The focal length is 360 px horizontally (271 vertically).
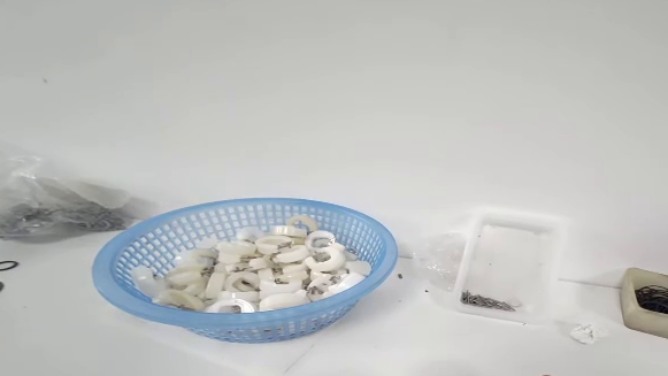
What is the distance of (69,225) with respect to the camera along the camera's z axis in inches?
24.05

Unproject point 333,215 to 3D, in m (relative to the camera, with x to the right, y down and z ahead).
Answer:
(0.000, 0.050, 0.514)

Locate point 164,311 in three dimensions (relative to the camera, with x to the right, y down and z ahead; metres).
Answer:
(-0.135, 0.132, 0.317)

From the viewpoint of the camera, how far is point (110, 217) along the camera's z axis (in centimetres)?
63.0

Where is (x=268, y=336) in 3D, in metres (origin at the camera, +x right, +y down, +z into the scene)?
(-0.067, 0.187, 0.348)

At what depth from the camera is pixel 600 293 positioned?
16.73 inches

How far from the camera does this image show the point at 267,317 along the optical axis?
1.027 ft

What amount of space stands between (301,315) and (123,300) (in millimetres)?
136

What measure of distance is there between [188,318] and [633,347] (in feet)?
1.541

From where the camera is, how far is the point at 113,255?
399 mm

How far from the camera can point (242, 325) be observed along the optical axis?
320 millimetres

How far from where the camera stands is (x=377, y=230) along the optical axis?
0.456 metres

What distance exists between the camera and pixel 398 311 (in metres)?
0.407

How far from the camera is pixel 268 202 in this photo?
54.0 cm

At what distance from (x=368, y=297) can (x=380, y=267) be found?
11.0cm
